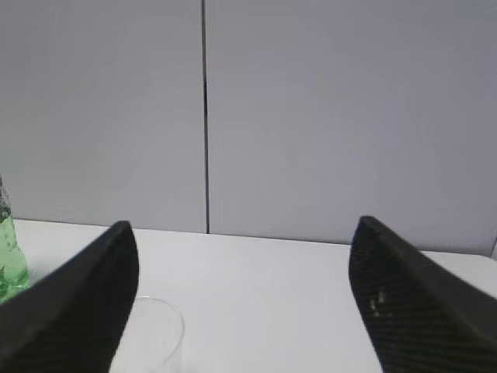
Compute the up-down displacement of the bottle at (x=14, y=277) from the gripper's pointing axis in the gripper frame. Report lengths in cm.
Down: 21.9 centimeters

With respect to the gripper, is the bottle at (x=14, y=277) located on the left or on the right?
Left

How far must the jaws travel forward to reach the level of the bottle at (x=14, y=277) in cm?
25.9 centimeters

